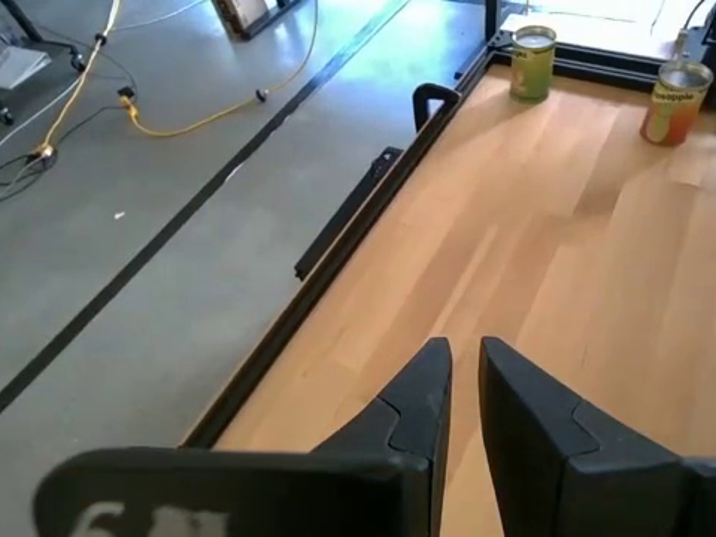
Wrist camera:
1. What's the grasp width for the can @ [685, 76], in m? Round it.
Roughly 0.06 meters.
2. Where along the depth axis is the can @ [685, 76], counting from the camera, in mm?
Depth: 639 millimeters.
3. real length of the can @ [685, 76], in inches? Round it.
4 inches or so.
